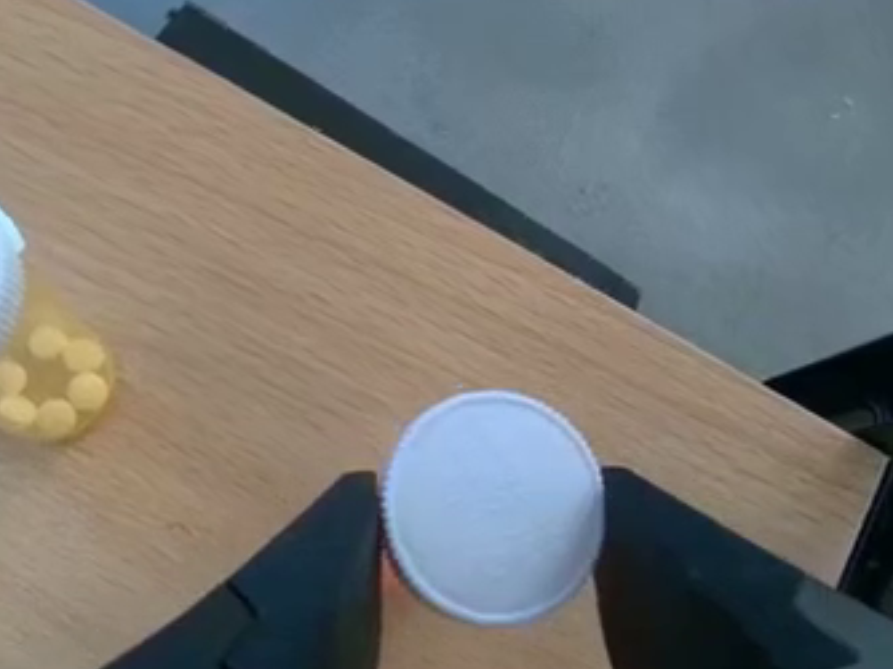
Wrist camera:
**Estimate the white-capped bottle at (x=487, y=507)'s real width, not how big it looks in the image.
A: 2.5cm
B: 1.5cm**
A

